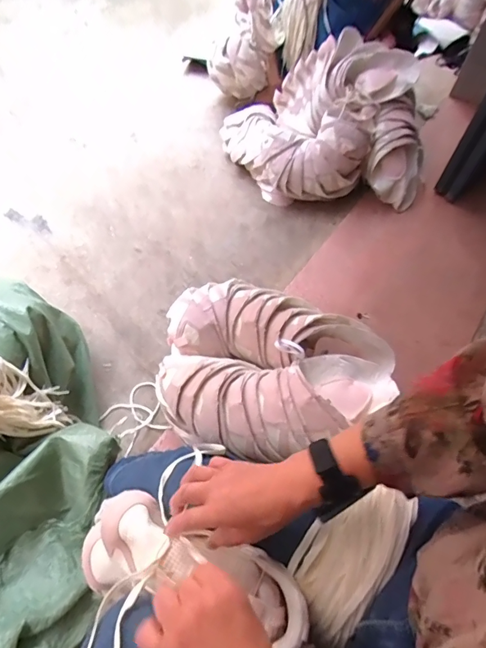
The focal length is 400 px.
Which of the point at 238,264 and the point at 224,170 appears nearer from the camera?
the point at 238,264

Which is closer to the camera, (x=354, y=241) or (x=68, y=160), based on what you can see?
(x=354, y=241)

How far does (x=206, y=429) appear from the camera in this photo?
725 millimetres

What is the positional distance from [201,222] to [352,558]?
46.37 inches

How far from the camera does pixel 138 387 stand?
100.9 cm

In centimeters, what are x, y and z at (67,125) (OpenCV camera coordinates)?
(-75.8, -85.7, 173.3)

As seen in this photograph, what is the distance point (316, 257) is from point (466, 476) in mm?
1003

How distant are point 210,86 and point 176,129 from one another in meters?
0.319

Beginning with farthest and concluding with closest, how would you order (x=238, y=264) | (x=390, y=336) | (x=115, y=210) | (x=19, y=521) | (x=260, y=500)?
1. (x=115, y=210)
2. (x=238, y=264)
3. (x=390, y=336)
4. (x=19, y=521)
5. (x=260, y=500)

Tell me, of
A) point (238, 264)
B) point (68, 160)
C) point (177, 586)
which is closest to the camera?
point (177, 586)

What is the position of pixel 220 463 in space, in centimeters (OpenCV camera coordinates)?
(-2.4, 15.3, 43.9)

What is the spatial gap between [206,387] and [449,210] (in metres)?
1.283

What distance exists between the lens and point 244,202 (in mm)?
1449

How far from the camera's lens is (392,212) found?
1.389m

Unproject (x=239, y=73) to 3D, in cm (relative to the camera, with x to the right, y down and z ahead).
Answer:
(-1.4, -98.7, 158.3)

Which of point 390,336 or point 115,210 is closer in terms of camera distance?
point 390,336

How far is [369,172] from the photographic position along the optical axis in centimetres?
135.7

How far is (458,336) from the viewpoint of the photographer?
1.156m

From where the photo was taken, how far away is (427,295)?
1220 millimetres

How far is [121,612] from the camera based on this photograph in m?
0.391

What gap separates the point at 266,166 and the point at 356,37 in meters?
0.498

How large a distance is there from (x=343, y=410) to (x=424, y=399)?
15.57 inches

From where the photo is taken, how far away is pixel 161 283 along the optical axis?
1186 millimetres
